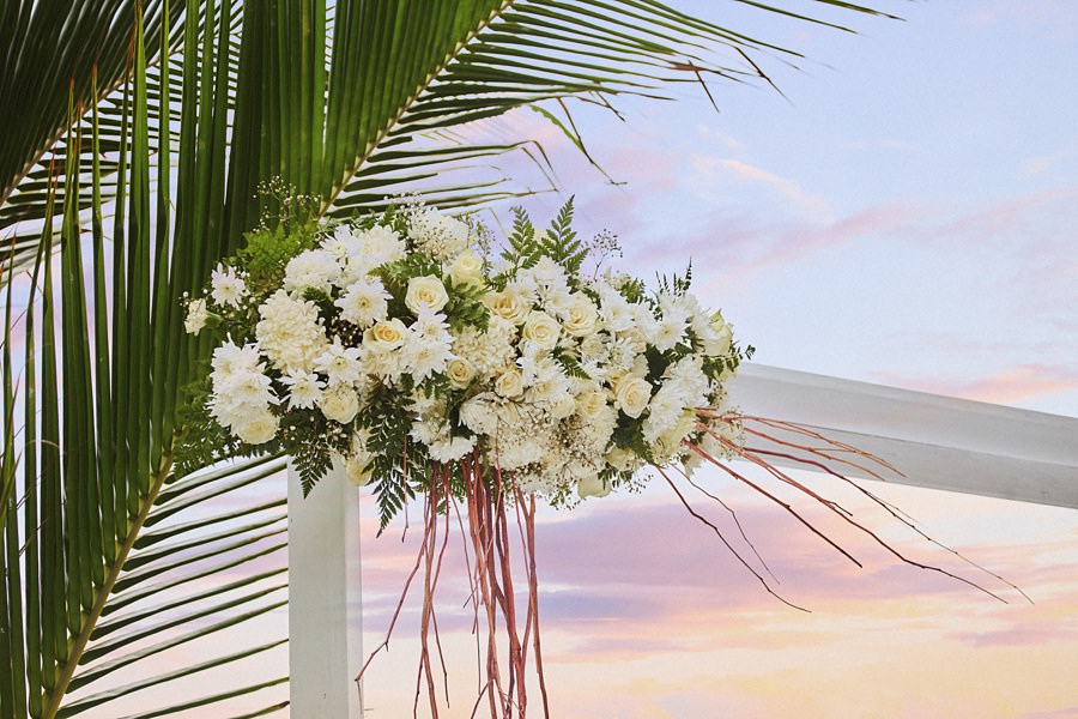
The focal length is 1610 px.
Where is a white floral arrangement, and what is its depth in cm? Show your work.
Location: (460, 354)
Opposite edges: (187, 325), (724, 378)
Size in the image = √((724 - 187)² + (378 - 325)²) = 540 px
Actual size ≈ 75.3 cm
Distance = focal length · actual size / size in the image = 1610 · 75.3 / 540 = 224.5 cm
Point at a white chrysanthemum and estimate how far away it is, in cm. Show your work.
Location: (290, 332)
Opposite edges: (271, 295), (309, 370)
Size in the image = √((309 - 271)² + (370 - 295)²) = 84 px
Actual size ≈ 11.4 cm
Distance = focal length · actual size / size in the image = 1610 · 11.4 / 84 = 218.5 cm
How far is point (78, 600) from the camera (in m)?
2.470
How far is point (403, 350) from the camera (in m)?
2.142
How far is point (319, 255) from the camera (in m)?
2.219
